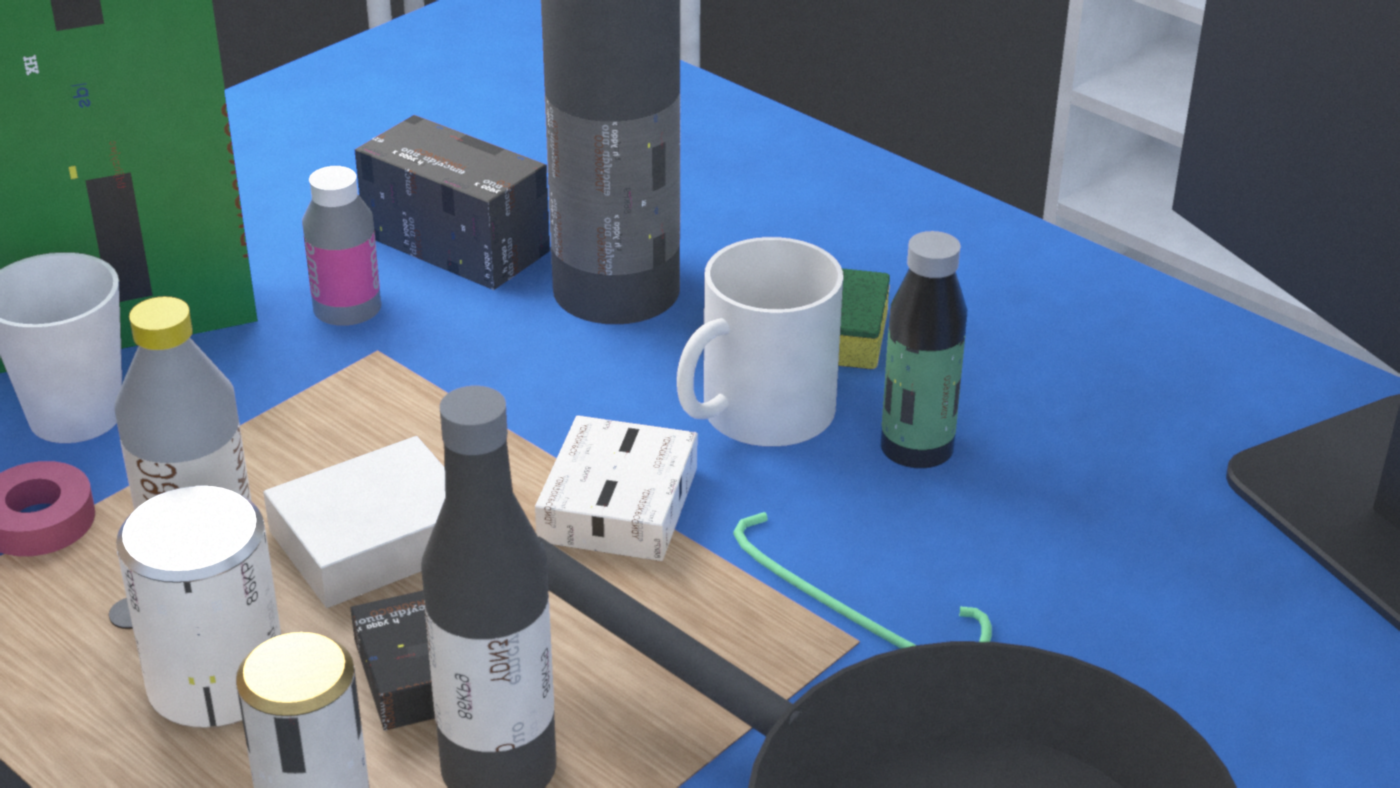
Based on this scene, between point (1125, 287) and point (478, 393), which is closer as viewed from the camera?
point (478, 393)

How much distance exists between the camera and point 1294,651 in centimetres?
115.0

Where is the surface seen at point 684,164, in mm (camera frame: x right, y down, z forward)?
(-12, -174, 1577)

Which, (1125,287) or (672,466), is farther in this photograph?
(1125,287)

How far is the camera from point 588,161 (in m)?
1.331

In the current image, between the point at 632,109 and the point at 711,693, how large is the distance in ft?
1.369

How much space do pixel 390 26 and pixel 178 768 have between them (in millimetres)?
854

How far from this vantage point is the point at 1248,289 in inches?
91.51

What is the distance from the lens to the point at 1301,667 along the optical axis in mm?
1140

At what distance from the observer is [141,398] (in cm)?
108.7

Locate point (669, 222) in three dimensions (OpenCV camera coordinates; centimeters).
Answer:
(-2.0, -11.4, 137.9)

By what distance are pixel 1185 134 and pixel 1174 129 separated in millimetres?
999

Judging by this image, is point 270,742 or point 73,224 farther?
point 73,224

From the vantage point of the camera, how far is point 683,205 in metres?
1.529

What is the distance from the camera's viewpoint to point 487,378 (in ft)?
4.437

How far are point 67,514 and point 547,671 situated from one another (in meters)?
0.350

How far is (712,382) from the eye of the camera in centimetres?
129.4
